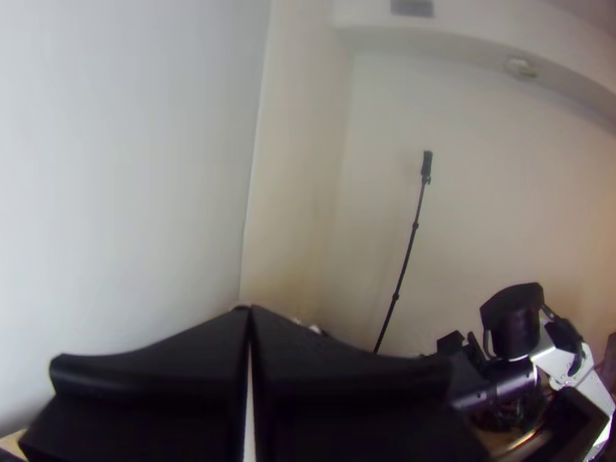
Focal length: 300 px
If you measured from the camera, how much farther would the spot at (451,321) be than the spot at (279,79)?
0.65 m
